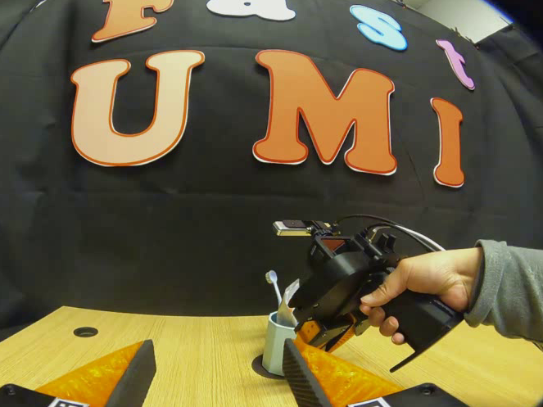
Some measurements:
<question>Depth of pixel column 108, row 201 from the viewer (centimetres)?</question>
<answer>Somewhere near 47.9 cm.</answer>
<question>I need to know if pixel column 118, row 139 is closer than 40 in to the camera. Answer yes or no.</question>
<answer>yes</answer>
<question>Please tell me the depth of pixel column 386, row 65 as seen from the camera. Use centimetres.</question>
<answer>Somewhere near 60.6 cm.</answer>
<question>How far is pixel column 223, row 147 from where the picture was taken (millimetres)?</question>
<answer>Depth: 523 mm.</answer>
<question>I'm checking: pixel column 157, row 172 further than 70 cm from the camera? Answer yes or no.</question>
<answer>no</answer>
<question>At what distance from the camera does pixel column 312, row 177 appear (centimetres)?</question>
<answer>57.2 cm.</answer>
